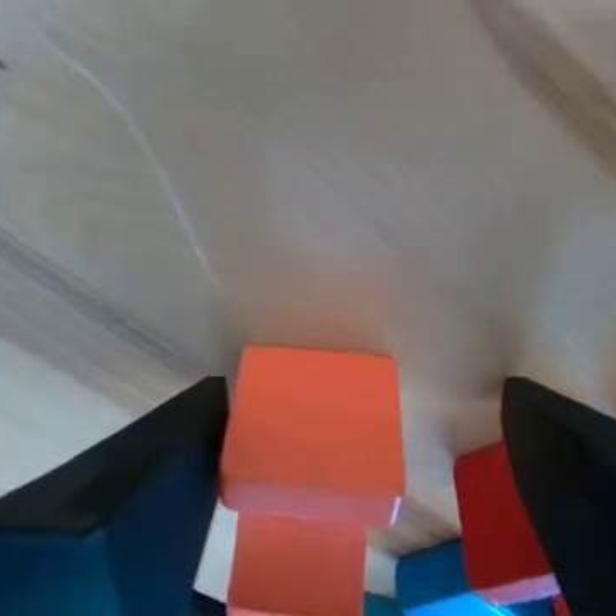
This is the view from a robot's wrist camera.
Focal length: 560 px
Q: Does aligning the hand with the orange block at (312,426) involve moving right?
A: Nope.
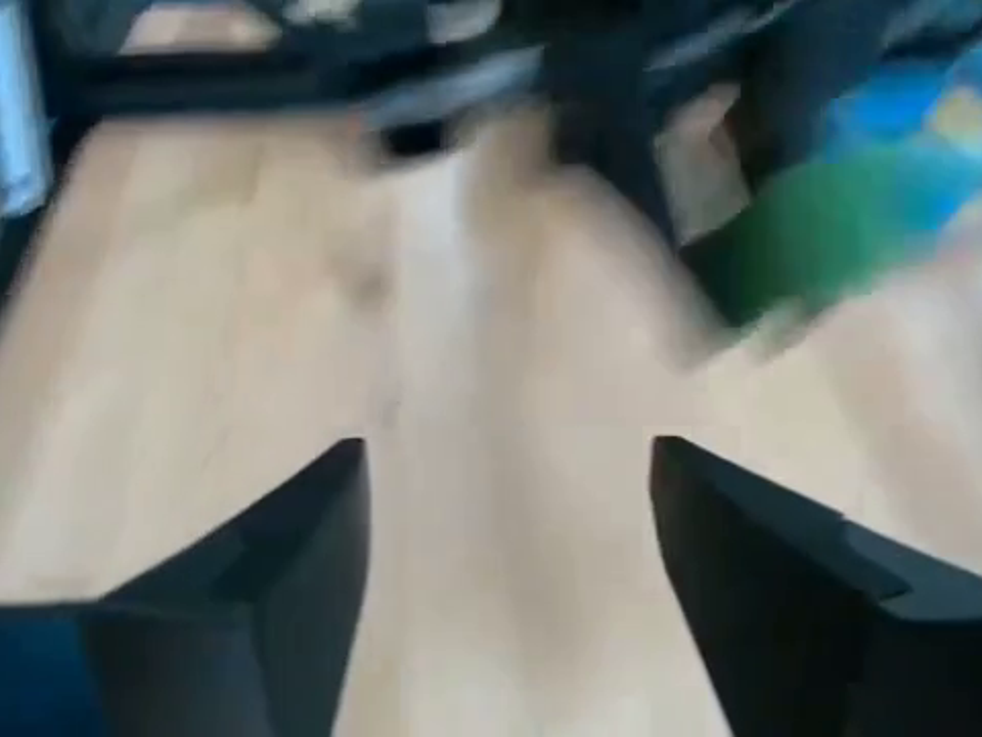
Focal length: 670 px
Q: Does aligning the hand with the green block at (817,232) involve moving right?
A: Yep.
